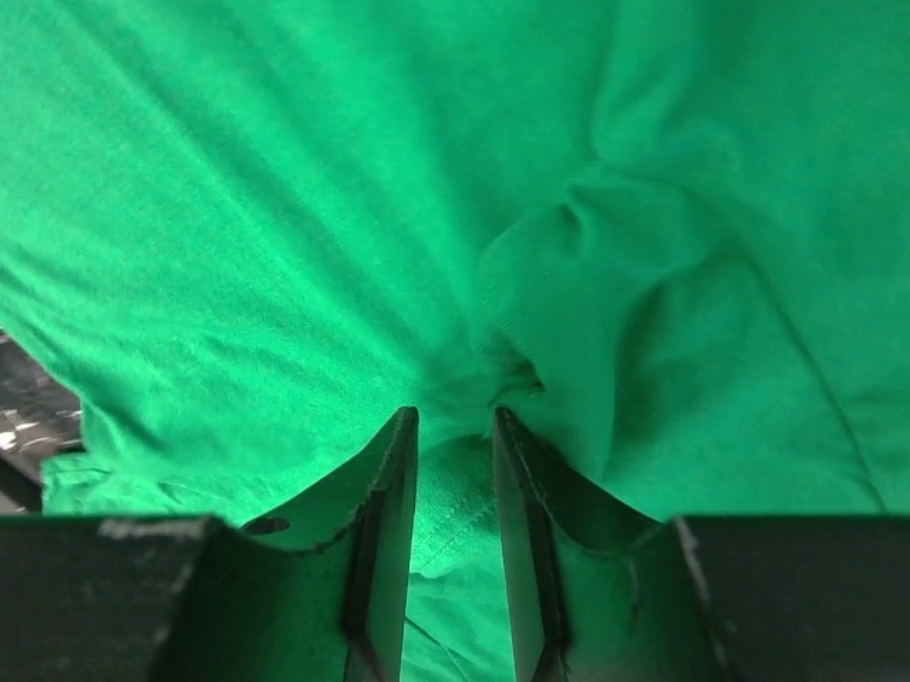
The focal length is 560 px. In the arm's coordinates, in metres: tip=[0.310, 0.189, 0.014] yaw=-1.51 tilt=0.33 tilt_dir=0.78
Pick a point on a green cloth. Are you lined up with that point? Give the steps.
Green cloth: at (617, 219)
Going straight down, the gripper lands at: (467, 379)
Offset right in the picture ≈ 0.035 m
Offset up in the picture ≈ 0.050 m
Picture right, in the arm's axes = (cos(yaw), sin(yaw)) = (cos(-1.51), sin(-1.51)) = (0.061, -0.998)
Picture up, in the arm's axes = (-sin(yaw), cos(yaw)) = (0.998, 0.061)
Move = offset right · picture right + offset up · picture up = 0.035 · (0.061, -0.998) + 0.050 · (0.998, 0.061) = (0.052, -0.032) m
Goal = tip + move = (0.310, 0.189) + (0.052, -0.032) = (0.362, 0.157) m
Distance to move = √(0.052² + (-0.032)²) = 0.061 m
Lined up (within 0.02 m)? 0.061 ≥ 0.02, so no
